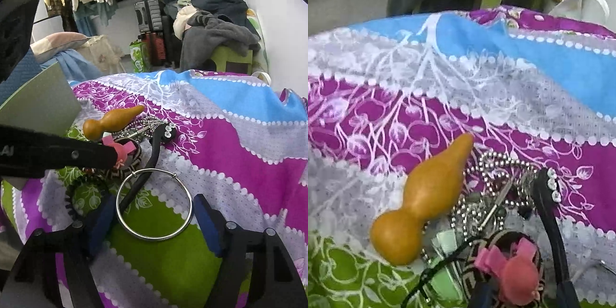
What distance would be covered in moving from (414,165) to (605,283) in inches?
5.46

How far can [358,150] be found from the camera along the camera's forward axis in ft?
0.561

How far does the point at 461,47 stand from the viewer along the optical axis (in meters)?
0.224

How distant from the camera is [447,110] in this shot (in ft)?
0.636

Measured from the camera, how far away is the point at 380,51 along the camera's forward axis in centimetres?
20.2

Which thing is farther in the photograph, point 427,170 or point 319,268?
point 427,170

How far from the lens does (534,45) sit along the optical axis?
0.774 ft

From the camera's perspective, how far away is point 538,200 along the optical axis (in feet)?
0.529

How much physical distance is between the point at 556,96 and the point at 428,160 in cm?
10.2

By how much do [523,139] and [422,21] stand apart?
0.147 metres

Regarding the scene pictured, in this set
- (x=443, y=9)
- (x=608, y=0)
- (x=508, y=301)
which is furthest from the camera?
(x=443, y=9)

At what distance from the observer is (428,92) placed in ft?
0.641

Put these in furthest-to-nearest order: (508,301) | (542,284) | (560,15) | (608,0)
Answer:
(608,0) > (560,15) > (542,284) > (508,301)

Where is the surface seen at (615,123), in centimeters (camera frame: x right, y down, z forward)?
(13.0, -3.2, 22.2)

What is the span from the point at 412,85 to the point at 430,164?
0.072 meters

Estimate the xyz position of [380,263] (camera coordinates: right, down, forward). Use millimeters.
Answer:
(-42, 51, 131)

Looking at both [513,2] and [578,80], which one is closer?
[578,80]

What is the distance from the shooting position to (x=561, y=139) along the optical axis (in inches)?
7.72

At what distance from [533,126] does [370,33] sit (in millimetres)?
158

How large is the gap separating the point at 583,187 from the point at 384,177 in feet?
0.429

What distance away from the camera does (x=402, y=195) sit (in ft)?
0.469

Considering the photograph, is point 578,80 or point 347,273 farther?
point 578,80

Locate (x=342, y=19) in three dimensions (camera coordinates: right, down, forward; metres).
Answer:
(-0.480, -0.535, 0.950)
